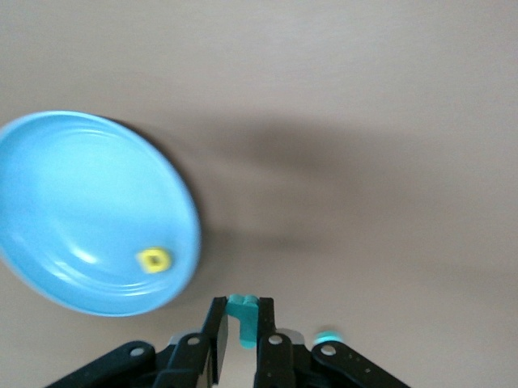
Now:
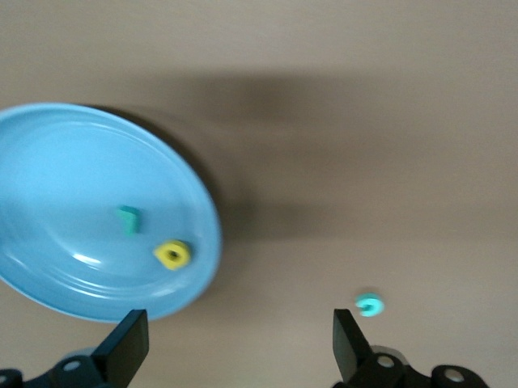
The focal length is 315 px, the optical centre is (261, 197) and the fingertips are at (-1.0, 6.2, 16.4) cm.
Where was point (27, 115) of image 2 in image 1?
[57, 117]
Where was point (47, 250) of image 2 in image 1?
[48, 236]
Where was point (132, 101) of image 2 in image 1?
[145, 121]
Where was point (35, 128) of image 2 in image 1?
[60, 129]
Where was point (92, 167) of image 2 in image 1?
[102, 170]
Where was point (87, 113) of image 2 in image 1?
[107, 125]
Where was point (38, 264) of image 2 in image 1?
[37, 247]
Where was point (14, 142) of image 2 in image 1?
[42, 138]
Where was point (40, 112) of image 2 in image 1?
[67, 117]
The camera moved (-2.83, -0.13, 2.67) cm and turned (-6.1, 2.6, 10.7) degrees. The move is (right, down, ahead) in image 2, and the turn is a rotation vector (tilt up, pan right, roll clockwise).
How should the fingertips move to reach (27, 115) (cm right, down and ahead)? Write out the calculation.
In image 1: (57, 117)
Lens distortion: small
With the camera's turn undone = (57, 117) rotated by (6.1, -2.6, -10.7) degrees = (15, 121)
Parallax in x = 15 − 27 = -12 px
Pixels from centre = 15 − 261 = -246 px
Depth = (focal length × move right − pixels from centre × move ahead) ÷ parallax = (315 × (-2.83) − (-246) × 2.67) ÷ (-12) = (-891.45 − (-656.82)) ÷ (-12) = -234.63 ÷ (-12) = 19.6 cm
Right of the camera ≈ -14.8 cm
Down from the camera ≈ -5.2 cm
From the fingertips = (right, down, depth) − fingertips = (-14.8, -5.2, 19.6) − (-1.0, 6.2, 16.4) = (-13.8, -11.4, 3.2) cm
If I closed now, would that point be between the fingertips? no
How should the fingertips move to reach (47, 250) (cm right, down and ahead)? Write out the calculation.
In image 1: (48, 236)
Lens distortion: small
With the camera's turn undone = (48, 236) rotated by (6.1, -2.6, -10.7) degrees = (38, 244)
Parallax in x = 38 − 47 = -9 px, too small to triangulate
Depth ≈ 27.3 cm
Right of the camera ≈ -18.8 cm
Down from the camera ≈ 4.6 cm
From the fingertips = (right, down, depth) − fingertips = (-18.8, 4.6, 27.3) − (-1.0, 6.2, 16.4) = (-17.8, -1.6, 10.9) cm
If I closed now, would that point be between the fingertips? no
